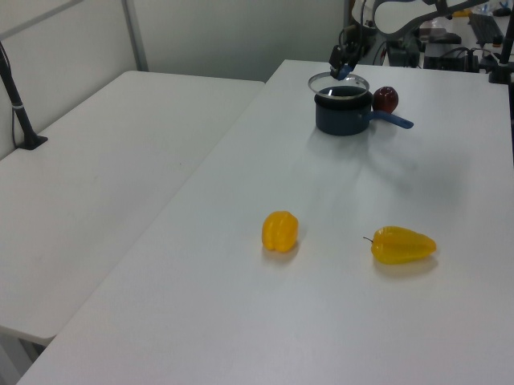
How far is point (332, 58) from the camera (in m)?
1.270
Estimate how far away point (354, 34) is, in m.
1.217
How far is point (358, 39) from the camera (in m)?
1.220
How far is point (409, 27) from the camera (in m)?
1.026
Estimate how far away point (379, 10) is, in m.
1.036
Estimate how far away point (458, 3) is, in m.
0.947
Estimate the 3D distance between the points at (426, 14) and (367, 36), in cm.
23.3
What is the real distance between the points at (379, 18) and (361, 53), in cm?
25.8
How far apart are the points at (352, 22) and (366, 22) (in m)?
0.045
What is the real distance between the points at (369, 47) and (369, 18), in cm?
15.7
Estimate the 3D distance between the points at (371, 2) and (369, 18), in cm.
3.9
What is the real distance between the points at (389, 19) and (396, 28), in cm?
2.3
